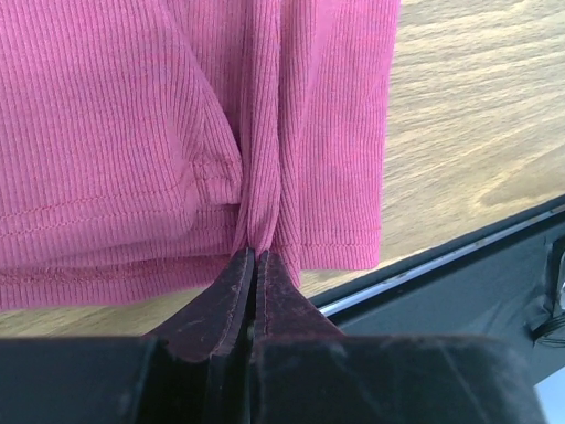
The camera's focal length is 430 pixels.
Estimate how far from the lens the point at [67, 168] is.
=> About 129 millimeters
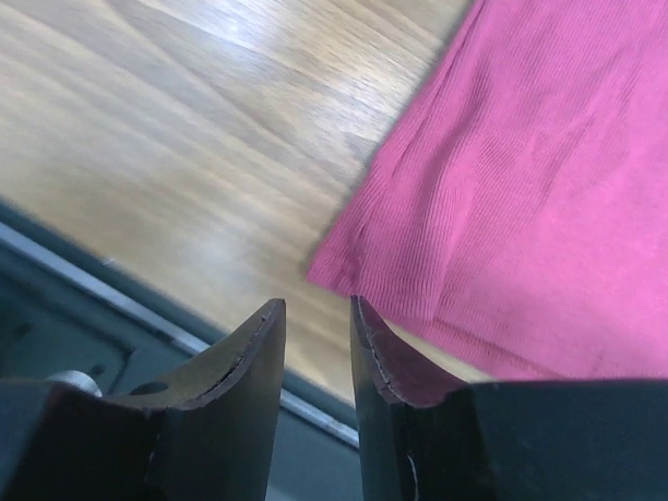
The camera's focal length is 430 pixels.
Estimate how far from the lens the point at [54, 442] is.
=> About 33 millimeters
